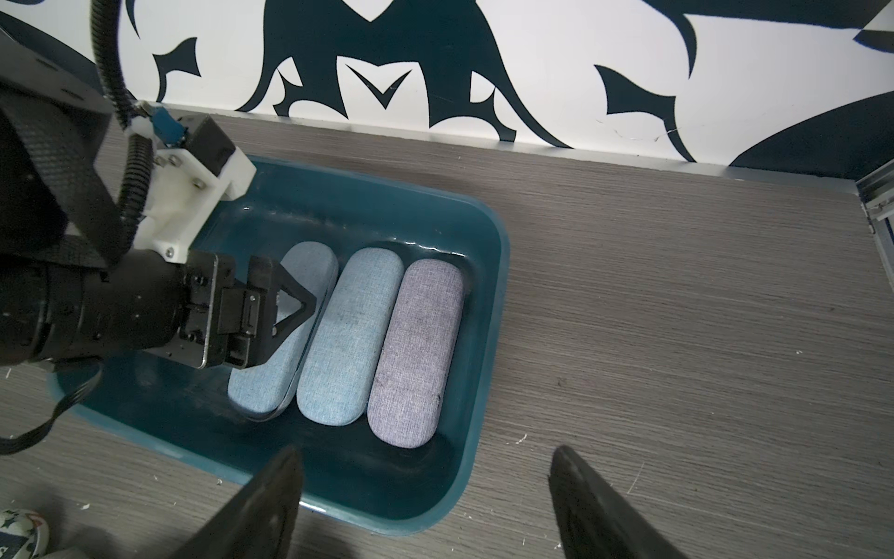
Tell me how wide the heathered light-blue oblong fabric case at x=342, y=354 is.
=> Approximately 60 mm
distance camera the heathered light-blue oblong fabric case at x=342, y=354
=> Approximately 263 mm
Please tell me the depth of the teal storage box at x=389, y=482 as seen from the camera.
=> Approximately 251 mm
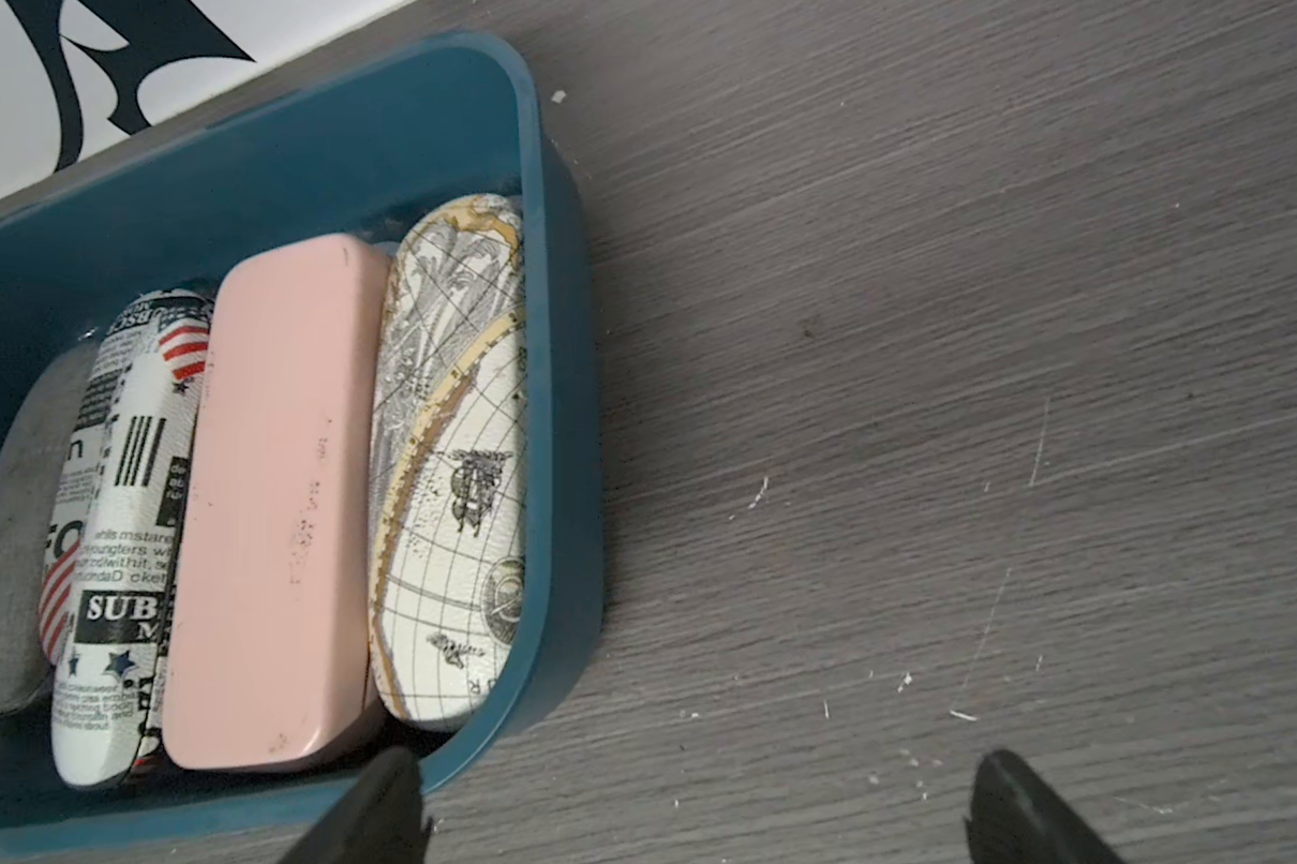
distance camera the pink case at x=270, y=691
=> Approximately 215 mm
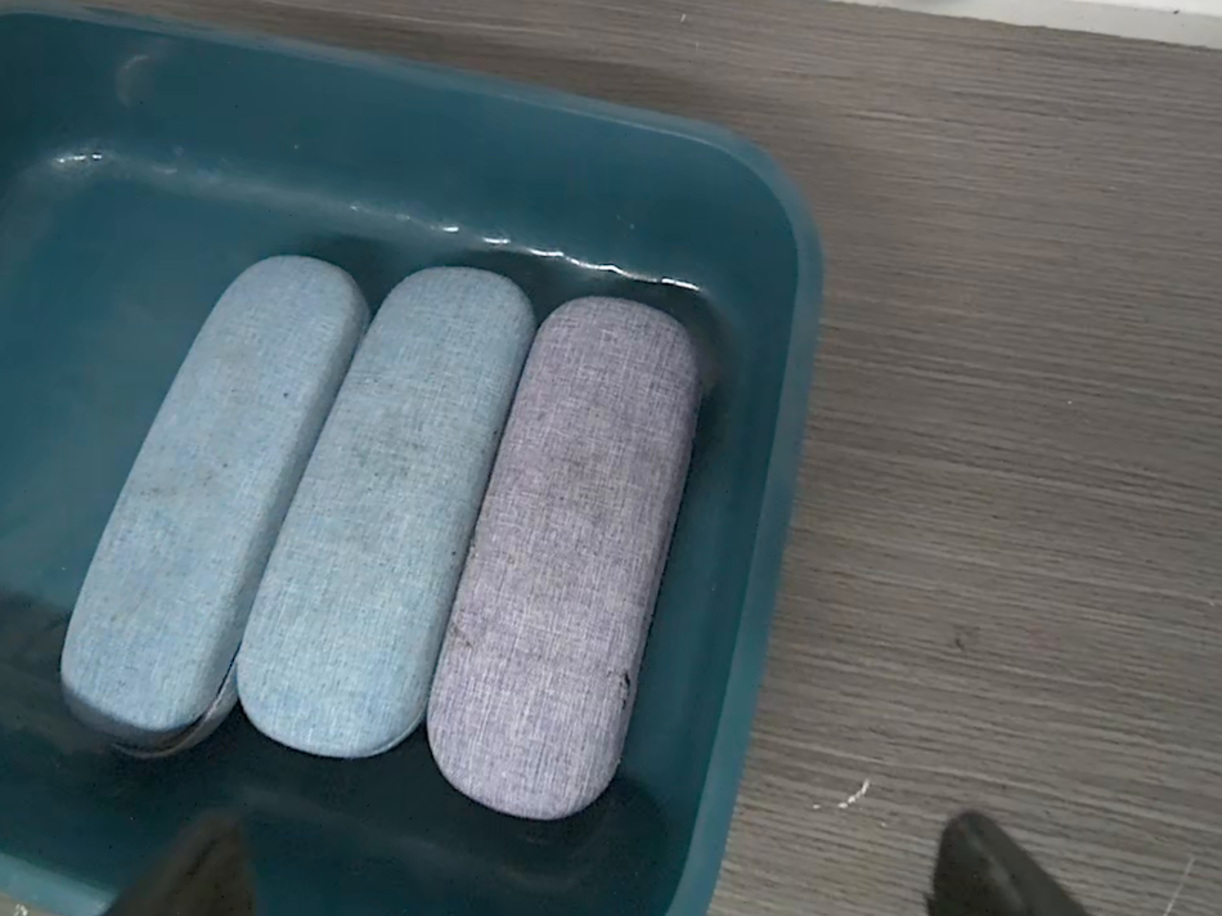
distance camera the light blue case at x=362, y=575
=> Approximately 261 mm
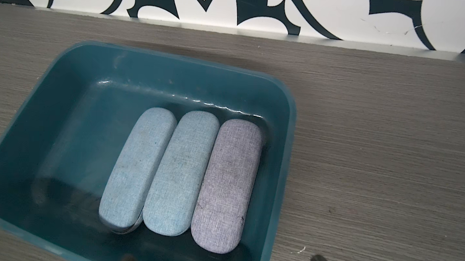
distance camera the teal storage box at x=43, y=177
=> Approximately 313 mm
